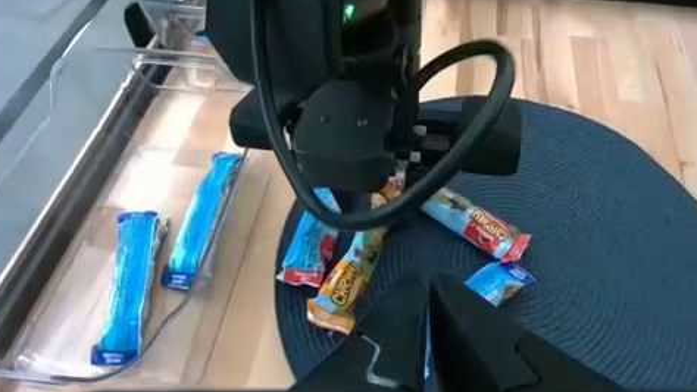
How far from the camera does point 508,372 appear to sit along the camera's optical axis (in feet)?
0.197

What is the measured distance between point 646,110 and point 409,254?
0.306m

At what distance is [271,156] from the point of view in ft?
1.515

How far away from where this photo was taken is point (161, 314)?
374 mm

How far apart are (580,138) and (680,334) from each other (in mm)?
199

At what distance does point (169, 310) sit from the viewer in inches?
14.82

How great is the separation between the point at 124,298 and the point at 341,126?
223 mm

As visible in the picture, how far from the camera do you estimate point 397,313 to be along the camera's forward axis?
8.0cm

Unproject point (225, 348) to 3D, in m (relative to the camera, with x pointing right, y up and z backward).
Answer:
(-0.090, -0.113, -0.357)

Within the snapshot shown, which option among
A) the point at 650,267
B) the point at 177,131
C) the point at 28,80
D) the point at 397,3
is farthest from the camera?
the point at 28,80

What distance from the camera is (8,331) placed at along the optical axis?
0.370 m

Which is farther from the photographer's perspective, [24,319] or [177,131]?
[177,131]

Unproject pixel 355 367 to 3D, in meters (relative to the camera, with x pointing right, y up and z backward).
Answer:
(0.001, -0.023, -0.062)

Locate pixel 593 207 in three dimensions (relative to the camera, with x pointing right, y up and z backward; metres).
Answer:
(0.218, -0.010, -0.407)

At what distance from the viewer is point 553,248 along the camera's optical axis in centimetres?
38.6

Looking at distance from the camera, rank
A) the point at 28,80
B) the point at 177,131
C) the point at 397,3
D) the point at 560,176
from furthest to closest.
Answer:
the point at 28,80 > the point at 177,131 > the point at 560,176 > the point at 397,3

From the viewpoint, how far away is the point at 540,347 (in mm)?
67

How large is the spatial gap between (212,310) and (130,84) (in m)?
0.274

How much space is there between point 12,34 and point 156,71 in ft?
6.632

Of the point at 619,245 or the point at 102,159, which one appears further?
the point at 102,159

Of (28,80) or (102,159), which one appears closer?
(102,159)

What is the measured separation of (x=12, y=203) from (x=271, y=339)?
0.264 meters

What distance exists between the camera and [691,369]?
323 mm
